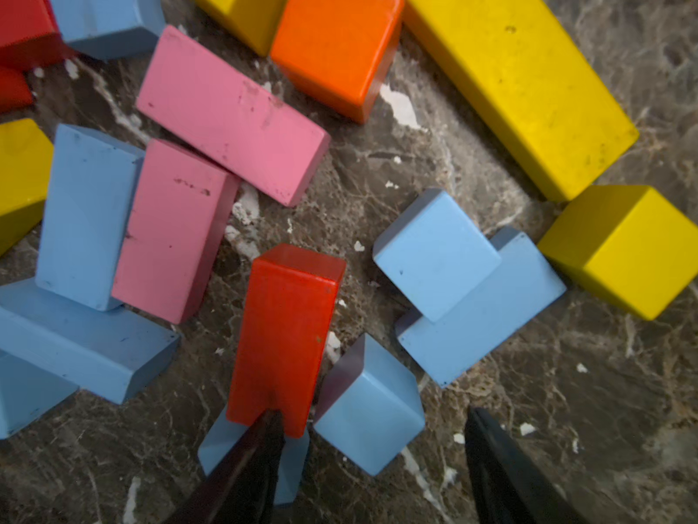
**Question:** At what distance from the camera does the spot at [254, 380] appear?
(1) 23 millimeters
(2) 229 millimeters
(3) 50 millimeters
(4) 107 millimeters
**Answer:** 4

**Question:** From the camera, how far is the spot at [565, 250]?
(1) 98 millimeters
(2) 43 millimeters
(3) 29 millimeters
(4) 65 millimeters
**Answer:** 1

**Question:** Report the depth difference of the spot at [89, 433] with respect to the spot at [545, 131].
(1) 189 millimeters
(2) 64 millimeters
(3) 110 millimeters
**Answer:** 2

**Question:** Has the spot at [149, 338] got more than 99 millimeters of space between it and the camera?
(1) No
(2) Yes
**Answer:** 2

**Question:** Can you tell me which is farther away, the spot at [583, 86] or the spot at [669, 403]?
(1) the spot at [669, 403]
(2) the spot at [583, 86]
**Answer:** 1

**Question:** How much is the distance from the spot at [545, 131] to the spot at [583, 86]? A rough figure will do.
**Answer:** 16 millimeters

